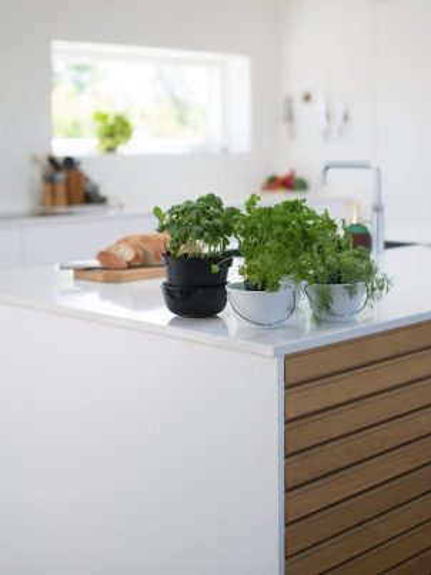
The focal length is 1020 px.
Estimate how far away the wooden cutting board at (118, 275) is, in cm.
288.9
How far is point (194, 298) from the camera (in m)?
2.287
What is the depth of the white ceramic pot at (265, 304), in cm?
215.0
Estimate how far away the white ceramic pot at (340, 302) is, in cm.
223.4
